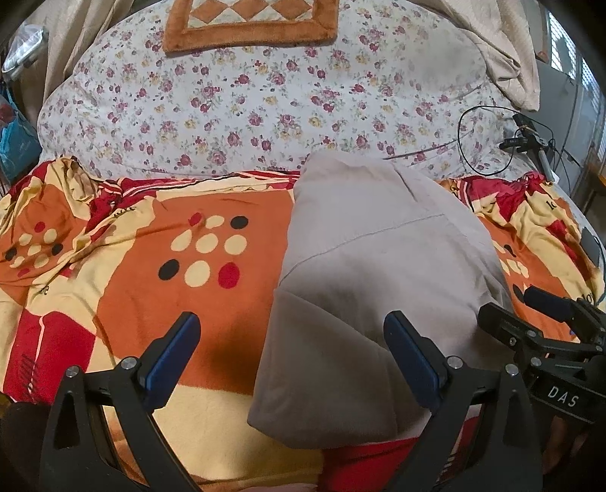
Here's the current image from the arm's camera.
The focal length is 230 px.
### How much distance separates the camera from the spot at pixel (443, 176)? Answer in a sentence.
The spot at pixel (443, 176) sits 46.5 centimeters from the camera.

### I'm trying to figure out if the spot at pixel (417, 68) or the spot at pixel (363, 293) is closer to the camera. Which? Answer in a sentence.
Of the spot at pixel (417, 68) and the spot at pixel (363, 293), the camera is closer to the spot at pixel (363, 293).

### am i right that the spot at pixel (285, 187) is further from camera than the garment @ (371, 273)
yes

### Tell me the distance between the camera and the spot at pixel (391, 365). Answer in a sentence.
The depth of the spot at pixel (391, 365) is 11.1 centimeters.

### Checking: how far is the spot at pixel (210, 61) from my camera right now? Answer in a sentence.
Measured from the camera, the spot at pixel (210, 61) is 36.5 centimeters away.

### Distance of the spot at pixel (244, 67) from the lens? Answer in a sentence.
Along the camera's viewing axis, the spot at pixel (244, 67) is 38.2 centimeters out.

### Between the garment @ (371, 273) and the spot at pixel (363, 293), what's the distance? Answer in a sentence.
In the real scene, the garment @ (371, 273) and the spot at pixel (363, 293) are separated by 1.7 centimeters, point to point.

